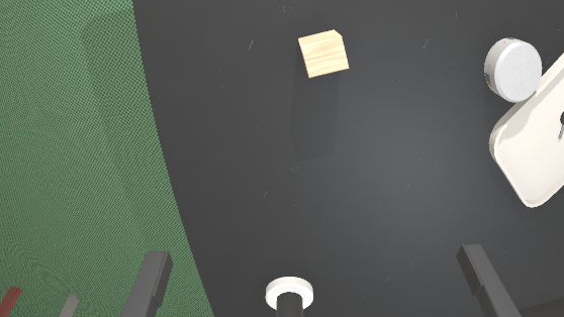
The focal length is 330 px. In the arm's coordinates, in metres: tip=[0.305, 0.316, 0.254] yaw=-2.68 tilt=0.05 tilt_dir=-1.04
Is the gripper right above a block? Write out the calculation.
Block: at (323, 53)
Spot straight below the gripper: (293, 47)
Error right in the picture ≈ 0.030 m
Error up in the picture ≈ 0.005 m
Picture right, in the arm's axes = (cos(yaw), sin(yaw)) = (cos(-2.68), sin(-2.68)) = (-0.895, -0.445)
Picture up, in the arm's axes = (-sin(yaw), cos(yaw)) = (0.445, -0.895)
Move = error right * picture right + error up * picture up = 0.030 * (-0.895, -0.445) + 0.005 * (0.445, -0.895) = (-0.025, -0.018) m
Target = tip + move = (0.305, 0.316) + (-0.025, -0.018) = (0.280, 0.298) m
Length of the move = sqrt((-0.025)^2 + (-0.018)^2) = 0.031 m
Lined up (within 0.02 m)? 0.031 >= 0.02, so no
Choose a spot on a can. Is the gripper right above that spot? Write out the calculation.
Can: at (512, 69)
Spot straight below the gripper: (293, 47)
Error right in the picture ≈ 0.281 m
Error up in the picture ≈ 0.004 m
Picture right, in the arm's axes = (cos(yaw), sin(yaw)) = (cos(-2.68), sin(-2.68)) = (-0.895, -0.445)
Picture up, in the arm's axes = (-sin(yaw), cos(yaw)) = (0.445, -0.895)
Move = error right * picture right + error up * picture up = 0.281 * (-0.895, -0.445) + 0.004 * (0.445, -0.895) = (-0.250, -0.129) m
Target = tip + move = (0.305, 0.316) + (-0.250, -0.129) = (0.055, 0.187) m
Length of the move = sqrt((-0.250)^2 + (-0.129)^2) = 0.281 m
Lined up (within 0.02 m)? 0.281 >= 0.02, so no
